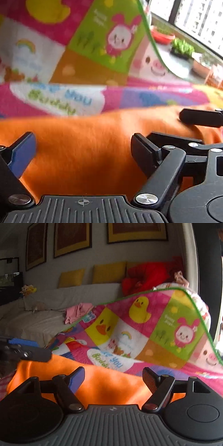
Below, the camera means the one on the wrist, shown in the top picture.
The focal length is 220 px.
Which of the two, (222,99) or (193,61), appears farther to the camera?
(193,61)

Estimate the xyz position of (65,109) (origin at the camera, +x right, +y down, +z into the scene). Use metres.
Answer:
(-0.065, -0.003, 0.303)

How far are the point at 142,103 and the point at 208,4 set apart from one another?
2558mm

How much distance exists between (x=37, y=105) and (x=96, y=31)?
32.0 cm

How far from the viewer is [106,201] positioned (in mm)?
66

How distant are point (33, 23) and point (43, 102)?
285mm

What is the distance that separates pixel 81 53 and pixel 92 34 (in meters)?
0.057

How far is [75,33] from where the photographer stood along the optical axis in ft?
1.681

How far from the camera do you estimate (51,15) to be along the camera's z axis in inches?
18.74

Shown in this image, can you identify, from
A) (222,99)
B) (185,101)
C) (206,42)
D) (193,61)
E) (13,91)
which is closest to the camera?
(13,91)

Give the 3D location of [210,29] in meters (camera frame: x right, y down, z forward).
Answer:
(1.266, -0.962, 2.333)

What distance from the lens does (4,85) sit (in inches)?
11.64

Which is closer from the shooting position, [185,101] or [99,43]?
[185,101]

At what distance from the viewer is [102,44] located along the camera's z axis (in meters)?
0.558

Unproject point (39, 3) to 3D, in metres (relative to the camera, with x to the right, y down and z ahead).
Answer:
(-0.176, -0.267, 0.463)

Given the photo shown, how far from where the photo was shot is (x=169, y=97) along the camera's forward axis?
0.396 meters

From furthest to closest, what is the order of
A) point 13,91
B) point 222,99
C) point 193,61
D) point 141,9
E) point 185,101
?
point 193,61 → point 141,9 → point 222,99 → point 185,101 → point 13,91

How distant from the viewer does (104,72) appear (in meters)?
0.589

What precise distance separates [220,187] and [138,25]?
0.572 meters

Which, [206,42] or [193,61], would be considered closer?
[193,61]

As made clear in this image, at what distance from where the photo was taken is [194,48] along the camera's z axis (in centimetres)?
229.9

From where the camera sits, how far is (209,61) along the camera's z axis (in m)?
2.015

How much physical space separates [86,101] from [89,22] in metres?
0.279
